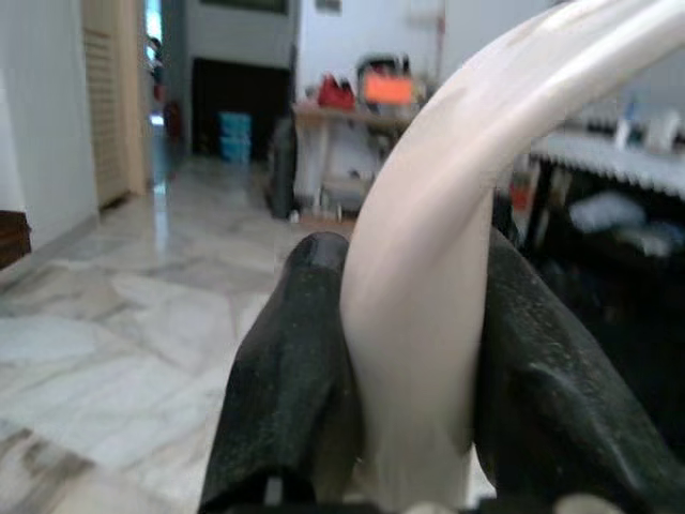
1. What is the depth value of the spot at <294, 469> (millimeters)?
82 mm
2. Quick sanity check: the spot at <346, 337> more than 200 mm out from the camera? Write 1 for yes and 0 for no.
0
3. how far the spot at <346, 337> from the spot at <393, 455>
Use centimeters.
2.0 cm
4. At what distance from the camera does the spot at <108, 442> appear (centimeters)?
99.5 cm
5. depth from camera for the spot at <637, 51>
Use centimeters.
7.8 cm
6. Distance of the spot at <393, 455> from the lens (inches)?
2.7 in
